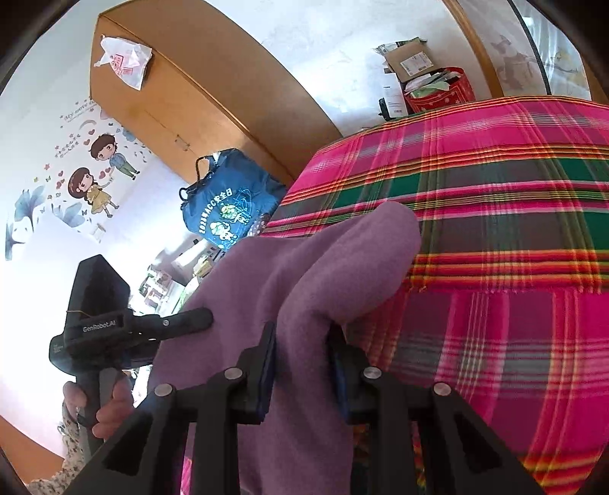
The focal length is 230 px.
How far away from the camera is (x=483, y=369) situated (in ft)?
0.331

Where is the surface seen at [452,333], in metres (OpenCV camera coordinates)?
(0.102, 0.045, 0.130)

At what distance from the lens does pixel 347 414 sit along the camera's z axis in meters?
0.069

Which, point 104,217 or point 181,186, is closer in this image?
point 104,217

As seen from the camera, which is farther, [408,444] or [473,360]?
[473,360]

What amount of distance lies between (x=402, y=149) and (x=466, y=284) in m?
0.236

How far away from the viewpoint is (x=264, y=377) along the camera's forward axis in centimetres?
8.3

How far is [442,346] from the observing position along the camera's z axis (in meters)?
0.130

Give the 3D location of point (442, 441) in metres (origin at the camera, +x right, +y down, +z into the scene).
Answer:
(0.042, 0.052, 0.045)

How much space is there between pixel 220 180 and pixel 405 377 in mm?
690

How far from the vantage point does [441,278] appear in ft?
0.515

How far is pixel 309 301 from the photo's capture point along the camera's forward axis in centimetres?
11.2

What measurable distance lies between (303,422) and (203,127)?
3.869 ft

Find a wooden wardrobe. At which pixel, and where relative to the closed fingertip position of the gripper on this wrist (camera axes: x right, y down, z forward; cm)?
[178,99], offset (-56.3, -80.1, 62.6)

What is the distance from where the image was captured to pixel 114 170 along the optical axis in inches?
43.20

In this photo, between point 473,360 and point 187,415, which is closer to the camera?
point 187,415

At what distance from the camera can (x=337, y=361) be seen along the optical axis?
90 mm

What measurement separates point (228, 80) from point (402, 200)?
102.9 centimetres
